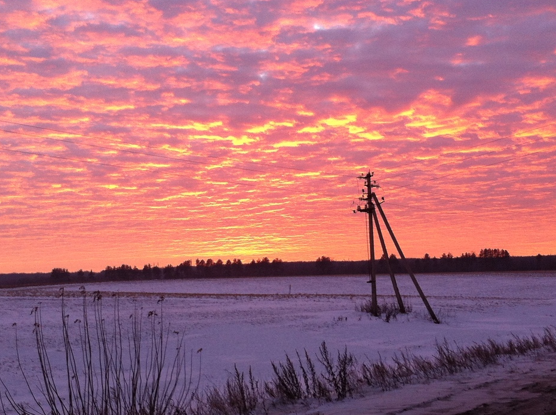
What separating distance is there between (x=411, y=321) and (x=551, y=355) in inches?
978

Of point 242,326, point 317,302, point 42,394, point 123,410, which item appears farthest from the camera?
point 317,302

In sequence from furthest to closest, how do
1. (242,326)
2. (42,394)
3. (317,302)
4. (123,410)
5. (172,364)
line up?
(317,302), (242,326), (172,364), (42,394), (123,410)

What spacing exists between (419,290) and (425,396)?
92.6ft

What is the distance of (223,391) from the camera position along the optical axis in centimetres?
1784

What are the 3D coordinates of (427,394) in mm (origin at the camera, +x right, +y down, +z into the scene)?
(2488, 3114, 11293)

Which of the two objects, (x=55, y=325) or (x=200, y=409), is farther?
(x=55, y=325)

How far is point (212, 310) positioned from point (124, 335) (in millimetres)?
16675

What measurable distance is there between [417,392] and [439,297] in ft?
211

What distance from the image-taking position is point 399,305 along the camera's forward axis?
1739 inches

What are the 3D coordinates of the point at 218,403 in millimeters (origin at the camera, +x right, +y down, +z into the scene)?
(-978, 3202, 11011)

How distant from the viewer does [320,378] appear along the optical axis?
15.6 m

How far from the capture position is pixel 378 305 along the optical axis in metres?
47.5

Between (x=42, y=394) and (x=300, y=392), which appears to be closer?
(x=300, y=392)

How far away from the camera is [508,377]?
13.1 meters

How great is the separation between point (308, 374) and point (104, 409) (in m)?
12.0

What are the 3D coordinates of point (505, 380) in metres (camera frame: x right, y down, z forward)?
(4.18, 3.19, 12.50)

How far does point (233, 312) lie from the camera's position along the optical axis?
52.7 metres

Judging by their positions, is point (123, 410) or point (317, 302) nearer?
point (123, 410)

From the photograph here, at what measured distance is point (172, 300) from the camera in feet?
246

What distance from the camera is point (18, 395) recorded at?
69.4ft

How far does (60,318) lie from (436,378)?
40.8m

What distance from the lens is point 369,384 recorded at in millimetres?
13362
